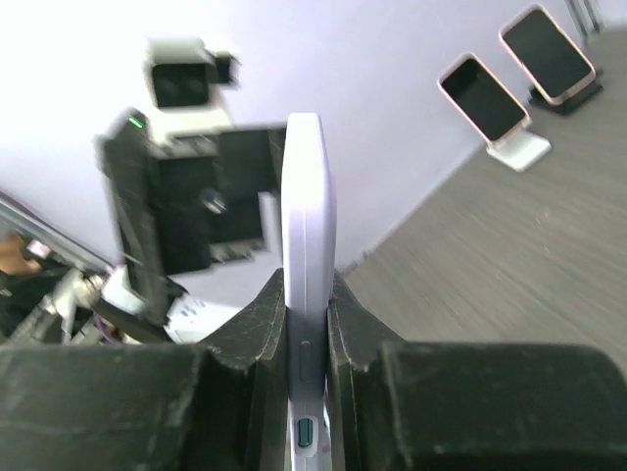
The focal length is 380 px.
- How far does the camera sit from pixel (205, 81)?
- Roughly 264 millimeters.
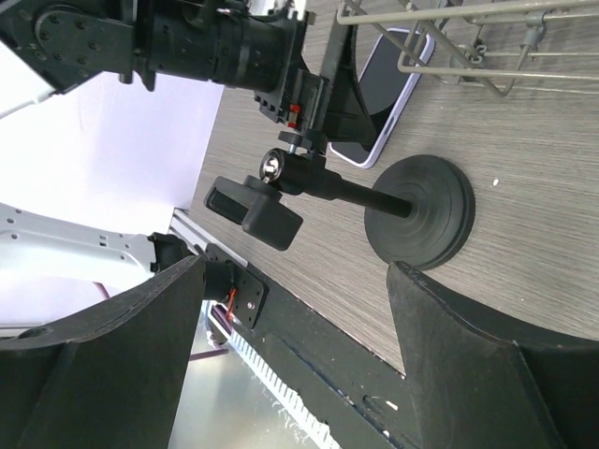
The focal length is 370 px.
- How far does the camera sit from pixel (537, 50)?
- Roughly 264 millimeters.
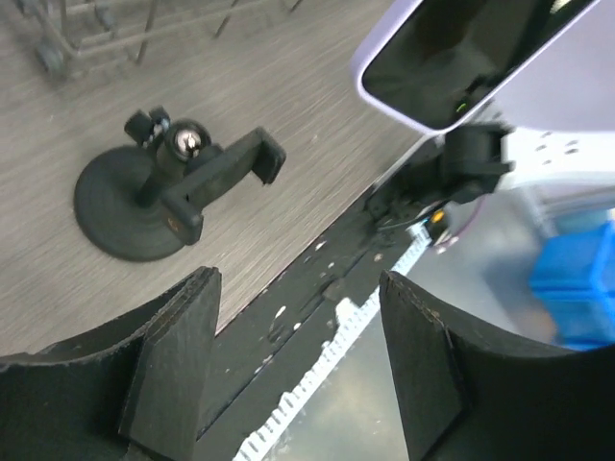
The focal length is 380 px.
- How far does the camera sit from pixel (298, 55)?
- Roughly 486 millimeters.
